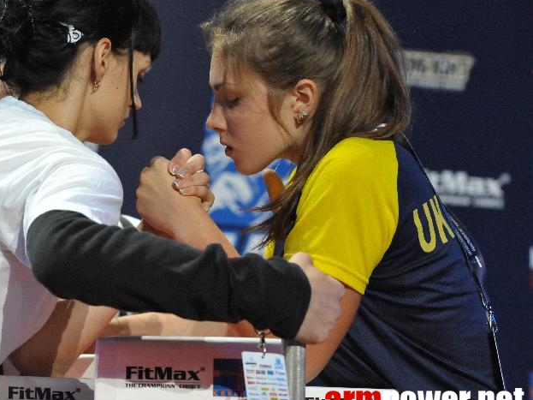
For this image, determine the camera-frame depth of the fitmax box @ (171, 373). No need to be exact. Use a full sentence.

The image puts the fitmax box @ (171, 373) at a depth of 5 ft.

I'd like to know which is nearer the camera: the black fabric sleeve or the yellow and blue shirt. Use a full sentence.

In this photo, of the black fabric sleeve and the yellow and blue shirt, the one closer to the camera is the black fabric sleeve.

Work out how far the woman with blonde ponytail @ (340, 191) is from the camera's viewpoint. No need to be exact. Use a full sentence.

The depth of the woman with blonde ponytail @ (340, 191) is 6 ft.

